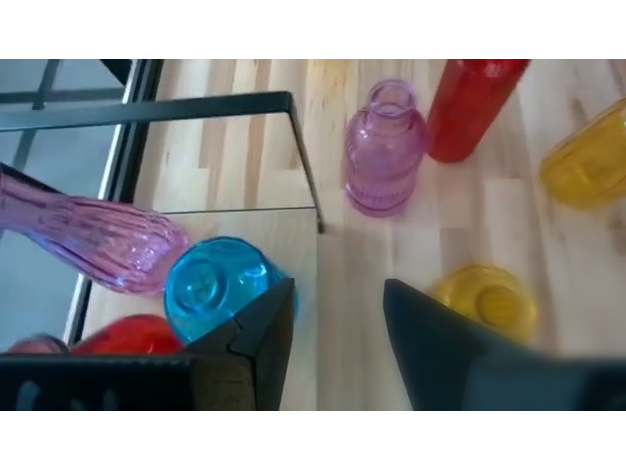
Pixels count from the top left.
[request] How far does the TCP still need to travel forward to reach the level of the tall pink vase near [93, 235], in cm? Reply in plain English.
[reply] Ignoring sideways offset, the tall pink vase near [93, 235] is ahead of the fingertips along the tool axis by 8.2 centimetres.
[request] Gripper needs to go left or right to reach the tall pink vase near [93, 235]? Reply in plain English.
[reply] The side of the gripper that the tall pink vase near [93, 235] is on is the left.
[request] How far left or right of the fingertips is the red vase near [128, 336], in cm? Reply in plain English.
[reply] Seen from the wrist camera, the red vase near [128, 336] is offset from the fingertips by 13.0 centimetres to the left.
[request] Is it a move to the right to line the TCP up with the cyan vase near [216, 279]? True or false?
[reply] false
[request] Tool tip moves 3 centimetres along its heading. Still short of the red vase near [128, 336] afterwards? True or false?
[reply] true
